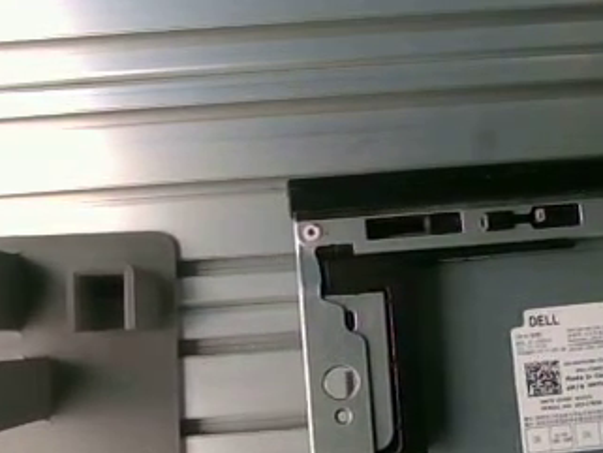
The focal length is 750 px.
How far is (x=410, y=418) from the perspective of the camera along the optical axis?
201 millimetres

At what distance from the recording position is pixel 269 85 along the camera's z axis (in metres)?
0.387

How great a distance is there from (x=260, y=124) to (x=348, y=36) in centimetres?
6.4

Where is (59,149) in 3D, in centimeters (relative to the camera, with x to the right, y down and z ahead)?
(-12.2, -3.8, 38.9)

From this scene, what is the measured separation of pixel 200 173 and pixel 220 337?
0.083 meters

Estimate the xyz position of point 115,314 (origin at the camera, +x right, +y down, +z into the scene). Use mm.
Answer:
(-89, 43, 361)

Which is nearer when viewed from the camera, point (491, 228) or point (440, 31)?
point (491, 228)

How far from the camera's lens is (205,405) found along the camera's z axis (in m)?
0.368

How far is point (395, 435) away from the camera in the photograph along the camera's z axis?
0.651 feet

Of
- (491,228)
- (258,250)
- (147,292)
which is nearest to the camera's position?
(491,228)

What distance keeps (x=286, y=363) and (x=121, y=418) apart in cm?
8.5

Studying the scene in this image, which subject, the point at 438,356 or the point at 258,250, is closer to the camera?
the point at 438,356

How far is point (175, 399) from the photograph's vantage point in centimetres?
36.6

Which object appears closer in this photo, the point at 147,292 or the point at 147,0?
the point at 147,292

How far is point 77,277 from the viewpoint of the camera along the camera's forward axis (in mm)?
336

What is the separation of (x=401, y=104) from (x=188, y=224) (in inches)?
4.87

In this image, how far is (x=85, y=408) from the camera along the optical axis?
36.7 centimetres

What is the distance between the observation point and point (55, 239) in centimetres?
37.8

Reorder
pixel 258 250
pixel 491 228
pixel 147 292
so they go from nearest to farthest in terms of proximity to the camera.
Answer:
pixel 491 228 → pixel 147 292 → pixel 258 250

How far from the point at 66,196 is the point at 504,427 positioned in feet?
0.858

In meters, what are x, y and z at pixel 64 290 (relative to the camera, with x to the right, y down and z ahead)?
(-0.117, 0.032, 0.374)

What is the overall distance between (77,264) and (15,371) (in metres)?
0.066

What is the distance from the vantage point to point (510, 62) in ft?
1.254
